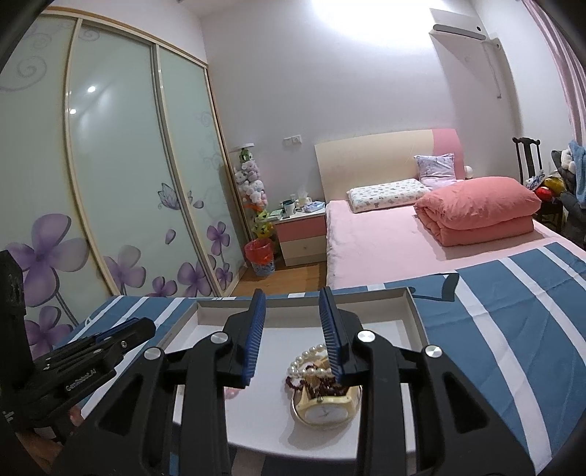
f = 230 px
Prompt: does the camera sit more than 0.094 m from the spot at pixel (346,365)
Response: No

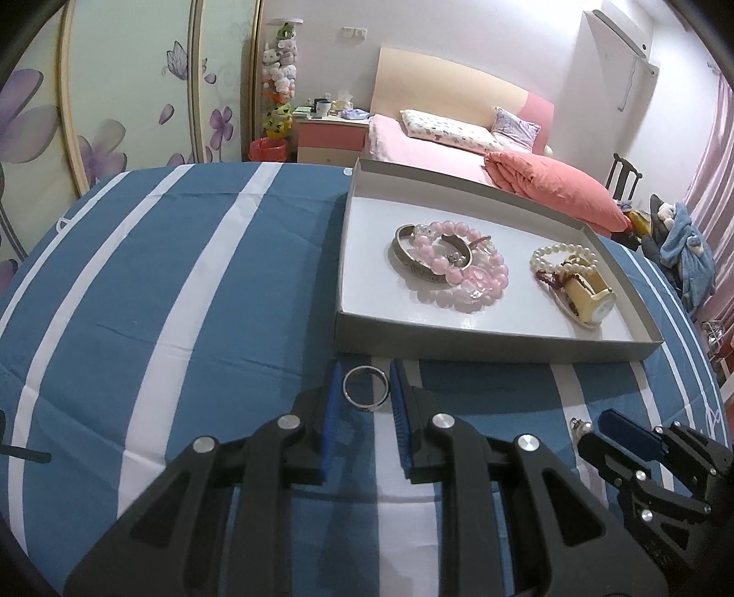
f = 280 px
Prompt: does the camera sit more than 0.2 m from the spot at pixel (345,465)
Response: No

